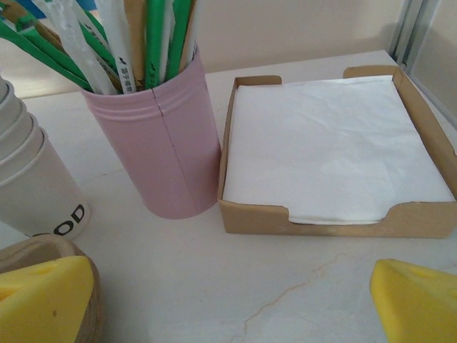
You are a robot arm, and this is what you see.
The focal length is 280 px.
- Find: distance between gripper tips and the pink cylindrical holder at (x=164, y=143). Measure in centimetres. Round it.
- 15 cm
